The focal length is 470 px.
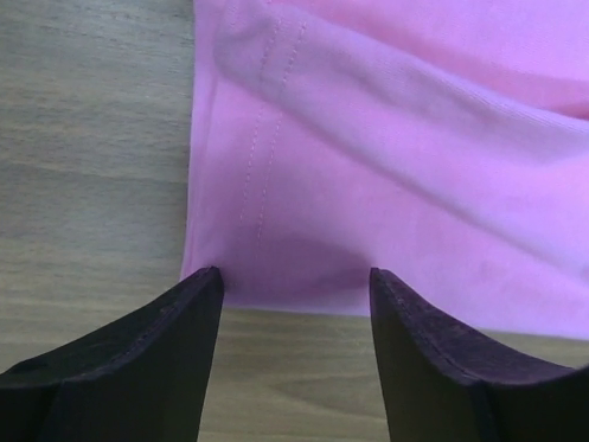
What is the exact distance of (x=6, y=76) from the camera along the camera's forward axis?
0.460 feet

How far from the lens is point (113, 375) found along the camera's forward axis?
73mm

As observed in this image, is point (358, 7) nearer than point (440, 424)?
No

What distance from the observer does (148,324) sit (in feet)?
0.32

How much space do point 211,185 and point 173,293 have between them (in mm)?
46

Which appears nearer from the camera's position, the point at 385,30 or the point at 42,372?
the point at 42,372

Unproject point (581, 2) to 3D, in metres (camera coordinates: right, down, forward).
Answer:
(0.088, -0.067, 0.138)

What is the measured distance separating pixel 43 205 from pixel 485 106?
0.480 ft

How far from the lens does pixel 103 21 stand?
0.14m

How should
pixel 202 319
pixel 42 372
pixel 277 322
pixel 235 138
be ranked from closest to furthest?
pixel 42 372 → pixel 202 319 → pixel 235 138 → pixel 277 322

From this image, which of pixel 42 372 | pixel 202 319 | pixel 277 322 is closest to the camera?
pixel 42 372

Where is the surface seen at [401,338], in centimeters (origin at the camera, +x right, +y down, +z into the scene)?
(2.4, 2.6, 10.1)

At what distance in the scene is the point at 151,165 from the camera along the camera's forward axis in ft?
0.50

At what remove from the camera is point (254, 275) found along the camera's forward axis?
0.543 ft

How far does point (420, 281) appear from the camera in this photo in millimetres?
169

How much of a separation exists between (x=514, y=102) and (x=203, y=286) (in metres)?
0.11

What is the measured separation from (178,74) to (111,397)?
100 millimetres

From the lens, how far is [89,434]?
2.57 inches

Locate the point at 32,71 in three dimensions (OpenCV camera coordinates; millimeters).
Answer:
(-78, -44, 140)

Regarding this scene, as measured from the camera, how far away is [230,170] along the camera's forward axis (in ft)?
0.50

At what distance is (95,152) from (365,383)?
0.13 m
